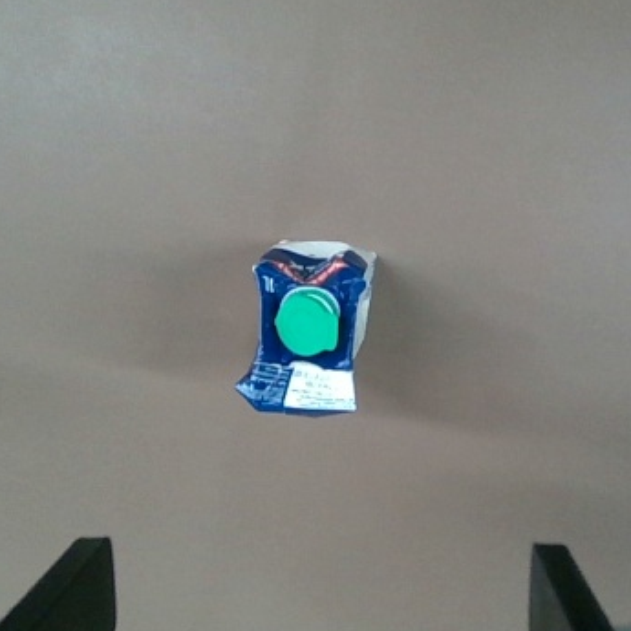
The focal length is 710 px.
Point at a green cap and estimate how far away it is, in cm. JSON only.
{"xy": [308, 313], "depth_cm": 35.4}
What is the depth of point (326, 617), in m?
0.598
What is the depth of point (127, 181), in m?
0.542
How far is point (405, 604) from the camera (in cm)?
59.7
